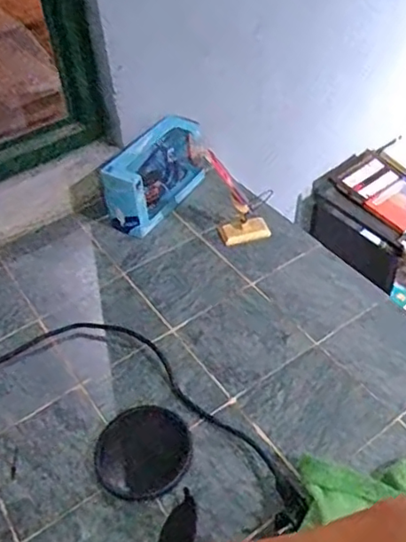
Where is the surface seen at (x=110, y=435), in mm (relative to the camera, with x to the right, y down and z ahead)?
(-120, 211, 788)

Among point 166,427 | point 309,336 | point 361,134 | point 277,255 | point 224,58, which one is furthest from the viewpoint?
point 361,134

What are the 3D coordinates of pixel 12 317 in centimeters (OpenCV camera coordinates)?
(-30.2, 7.2, 95.5)

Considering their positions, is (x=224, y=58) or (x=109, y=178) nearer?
(x=109, y=178)

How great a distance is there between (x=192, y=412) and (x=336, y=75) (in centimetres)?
144.4

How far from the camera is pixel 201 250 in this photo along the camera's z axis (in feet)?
3.323

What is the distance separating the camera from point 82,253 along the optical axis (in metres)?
1.032

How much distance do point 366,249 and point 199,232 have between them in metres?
0.539

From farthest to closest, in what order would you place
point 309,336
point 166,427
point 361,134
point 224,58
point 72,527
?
1. point 361,134
2. point 224,58
3. point 309,336
4. point 166,427
5. point 72,527

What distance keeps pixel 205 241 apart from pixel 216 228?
0.141 ft

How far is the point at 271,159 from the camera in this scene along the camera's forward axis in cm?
206.5

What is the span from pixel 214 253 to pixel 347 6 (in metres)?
1.076

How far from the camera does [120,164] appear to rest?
101.3cm

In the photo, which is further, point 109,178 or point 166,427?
point 109,178

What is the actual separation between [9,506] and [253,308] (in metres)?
0.426

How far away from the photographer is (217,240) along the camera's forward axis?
3.377 feet

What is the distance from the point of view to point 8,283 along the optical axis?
1.015 meters

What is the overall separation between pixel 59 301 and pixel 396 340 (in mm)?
524

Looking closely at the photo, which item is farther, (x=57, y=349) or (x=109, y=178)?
(x=109, y=178)

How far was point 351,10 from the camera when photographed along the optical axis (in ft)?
5.552

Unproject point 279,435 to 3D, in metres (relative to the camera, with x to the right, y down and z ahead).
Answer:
(0.098, 0.208, 0.776)

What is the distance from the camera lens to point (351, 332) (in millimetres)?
886

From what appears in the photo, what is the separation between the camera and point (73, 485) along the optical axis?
29.21 inches
